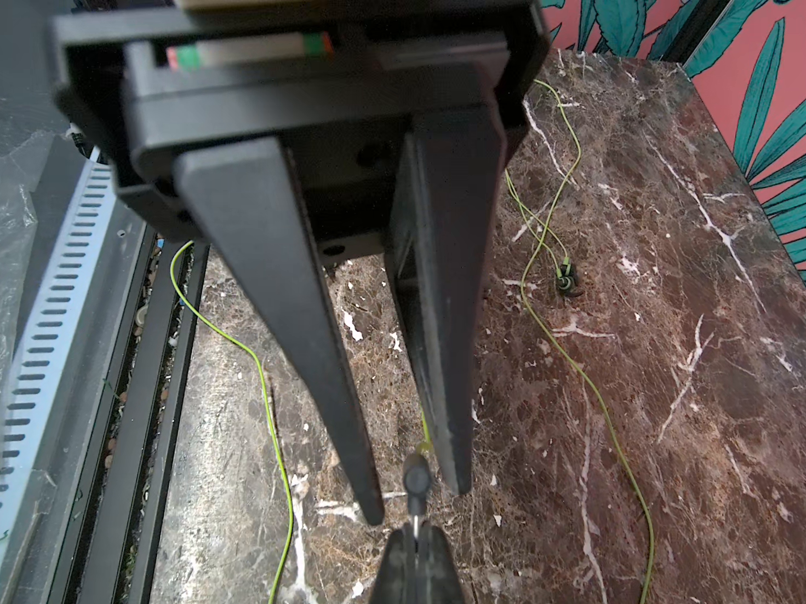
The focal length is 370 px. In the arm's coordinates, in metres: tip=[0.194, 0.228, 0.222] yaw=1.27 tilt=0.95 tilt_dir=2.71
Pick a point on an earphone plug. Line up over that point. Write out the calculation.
Earphone plug: at (416, 477)
Where the gripper would land: (360, 543)
Error right in the picture ~ -0.002 m
Error up in the picture ~ 0.014 m
Picture right, in the arm's axes = (cos(yaw), sin(yaw)) = (cos(1.27), sin(1.27)) = (0.296, 0.955)
Picture up, in the arm's axes = (-sin(yaw), cos(yaw)) = (-0.955, 0.296)
Move = error right * picture right + error up * picture up = -0.002 * (0.296, 0.955) + 0.014 * (-0.955, 0.296) = (-0.014, 0.002) m
Goal = tip + move = (0.194, 0.228) + (-0.014, 0.002) = (0.180, 0.230) m
Distance to move = sqrt((-0.014)**2 + 0.002**2) = 0.014 m
Already lined up (within 0.02 m)? 0.014 < 0.02, so yes
